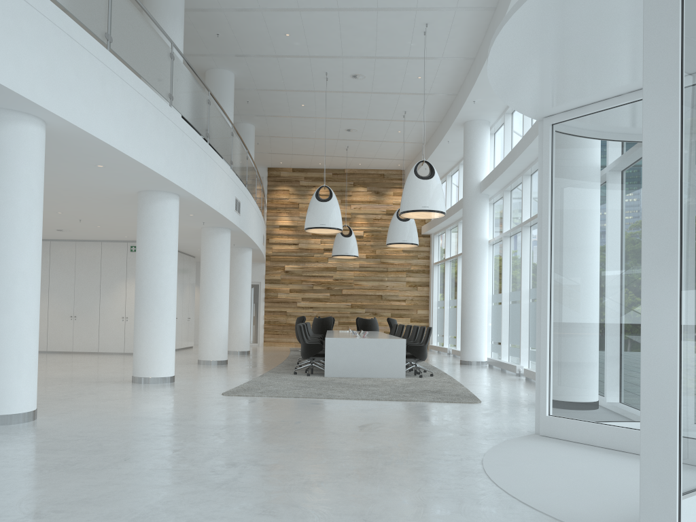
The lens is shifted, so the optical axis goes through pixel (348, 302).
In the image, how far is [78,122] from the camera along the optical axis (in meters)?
6.46

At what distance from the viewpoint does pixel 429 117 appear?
1669cm

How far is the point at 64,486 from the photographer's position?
3857mm

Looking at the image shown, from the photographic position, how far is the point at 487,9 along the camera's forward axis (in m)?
10.8

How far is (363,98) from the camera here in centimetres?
1536

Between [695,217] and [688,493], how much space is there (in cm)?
129

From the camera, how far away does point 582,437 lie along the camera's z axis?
551 cm

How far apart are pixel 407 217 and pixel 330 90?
16.4 ft

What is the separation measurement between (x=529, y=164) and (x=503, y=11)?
3171 mm

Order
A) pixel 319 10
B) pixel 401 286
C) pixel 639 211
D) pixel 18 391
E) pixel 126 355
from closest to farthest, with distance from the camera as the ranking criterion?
pixel 639 211 → pixel 18 391 → pixel 319 10 → pixel 126 355 → pixel 401 286

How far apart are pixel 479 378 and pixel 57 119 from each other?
328 inches

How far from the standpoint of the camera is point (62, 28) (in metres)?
6.15

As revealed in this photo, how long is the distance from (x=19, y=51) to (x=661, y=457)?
6.03 metres

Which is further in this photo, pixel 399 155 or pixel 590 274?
pixel 399 155

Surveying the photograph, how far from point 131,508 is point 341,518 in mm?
1209

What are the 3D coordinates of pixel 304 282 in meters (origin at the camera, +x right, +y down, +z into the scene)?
(-1.63, -0.76, 22.47)

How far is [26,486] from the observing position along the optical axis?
382 cm

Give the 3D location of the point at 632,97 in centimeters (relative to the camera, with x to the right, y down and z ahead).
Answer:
(247, -178, 523)

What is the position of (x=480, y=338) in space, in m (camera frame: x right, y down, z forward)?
(3.29, 0.90, 14.98)

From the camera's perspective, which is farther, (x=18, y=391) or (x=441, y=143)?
(x=441, y=143)

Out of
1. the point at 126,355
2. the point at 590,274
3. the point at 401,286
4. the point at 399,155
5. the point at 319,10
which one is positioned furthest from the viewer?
the point at 401,286

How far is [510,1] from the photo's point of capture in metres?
9.56

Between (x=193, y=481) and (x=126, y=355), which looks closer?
(x=193, y=481)
